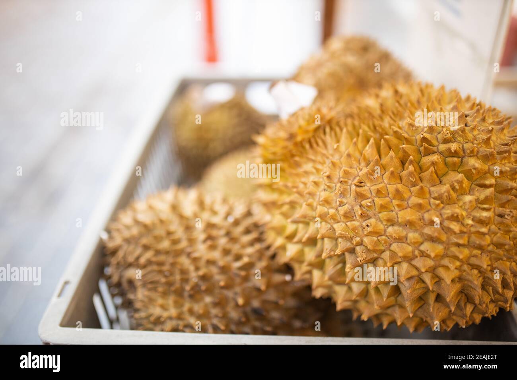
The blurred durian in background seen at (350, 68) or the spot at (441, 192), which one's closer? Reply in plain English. The spot at (441, 192), it seems.
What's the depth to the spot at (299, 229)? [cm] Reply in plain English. About 68.7 centimeters from the camera.
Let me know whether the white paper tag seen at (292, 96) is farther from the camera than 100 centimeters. No.
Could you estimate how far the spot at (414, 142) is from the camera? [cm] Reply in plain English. The depth is 63.9 centimeters.
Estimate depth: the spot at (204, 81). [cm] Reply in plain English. That's 122.8 centimeters.
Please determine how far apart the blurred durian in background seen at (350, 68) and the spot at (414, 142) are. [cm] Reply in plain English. About 29.0 centimeters.
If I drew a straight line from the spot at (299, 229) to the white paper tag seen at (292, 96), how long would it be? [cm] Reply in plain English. roughly 19.8 centimeters
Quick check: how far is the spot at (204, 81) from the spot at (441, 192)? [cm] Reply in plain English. I get 73.4 centimeters.
